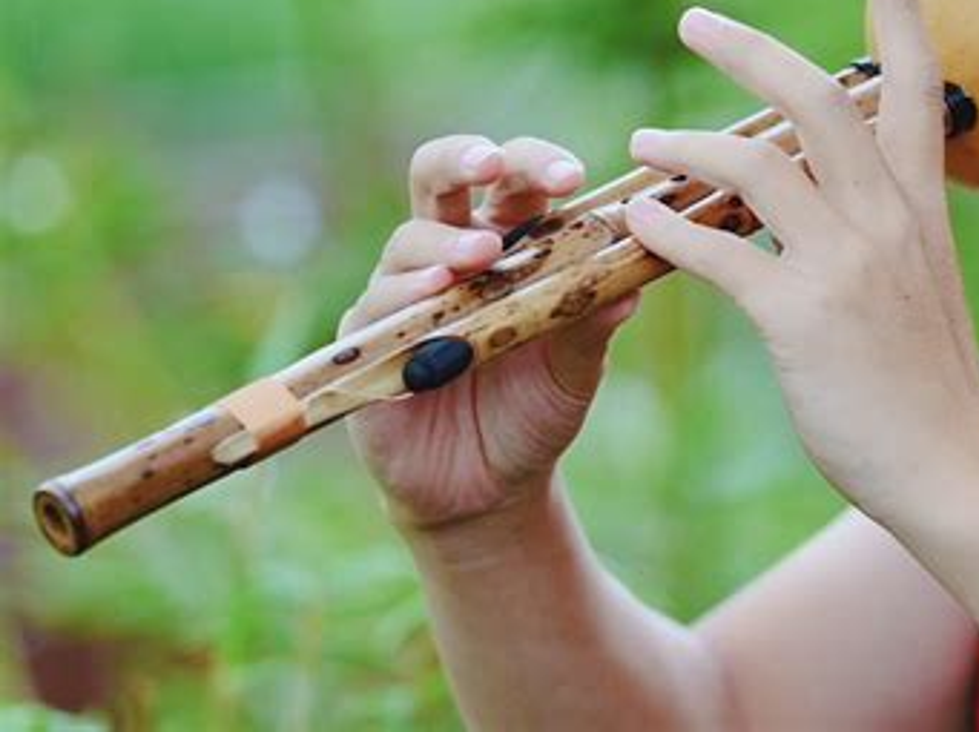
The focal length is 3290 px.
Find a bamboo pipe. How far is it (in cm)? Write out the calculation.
Position in the image: (397, 343)
Opposite edges: (47, 532), (874, 101)
Apparent size = sqrt((874 - 47)**2 + (532 - 101)**2) = 933 px
Real size ~ 29.0 cm
Distance from the camera = focal length * real size / apparent size = 3290 * 29.0 / 933 = 102.3 cm
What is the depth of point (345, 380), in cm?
101.5
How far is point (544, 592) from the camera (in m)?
1.249
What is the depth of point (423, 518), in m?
1.211
